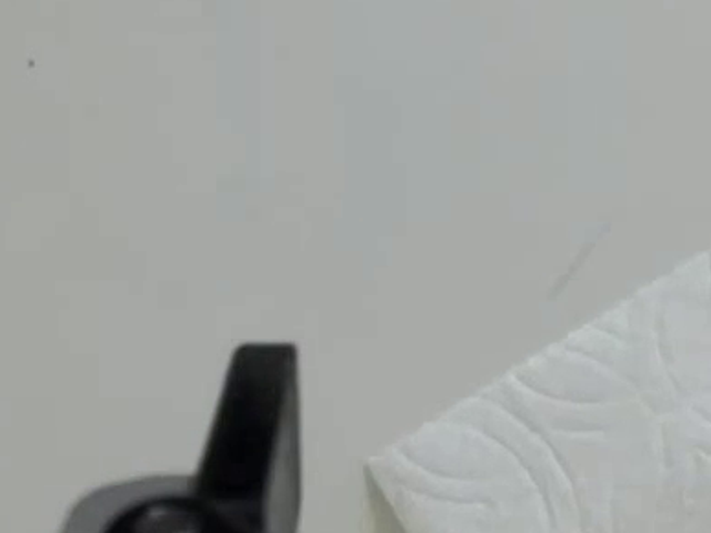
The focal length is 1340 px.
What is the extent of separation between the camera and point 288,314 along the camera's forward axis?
265mm

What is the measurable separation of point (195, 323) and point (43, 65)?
2.28 inches

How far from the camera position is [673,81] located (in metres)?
0.250

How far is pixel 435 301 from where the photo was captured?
26.3 centimetres

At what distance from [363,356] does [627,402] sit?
53 mm

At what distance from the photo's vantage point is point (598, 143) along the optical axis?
25.4 cm

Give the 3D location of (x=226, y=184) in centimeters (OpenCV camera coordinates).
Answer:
(-2.5, -1.6, 26.1)

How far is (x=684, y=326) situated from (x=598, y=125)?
0.043m

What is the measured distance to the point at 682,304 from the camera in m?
0.259

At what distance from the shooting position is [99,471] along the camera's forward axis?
0.904 ft

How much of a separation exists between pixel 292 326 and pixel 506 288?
43mm

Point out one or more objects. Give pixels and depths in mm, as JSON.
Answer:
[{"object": "counter", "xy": [321, 108], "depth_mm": 256}]

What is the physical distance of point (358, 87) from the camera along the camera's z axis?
0.835 feet

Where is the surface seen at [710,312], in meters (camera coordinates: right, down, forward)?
(0.069, 0.009, 0.259)

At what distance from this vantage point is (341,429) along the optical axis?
0.270 metres
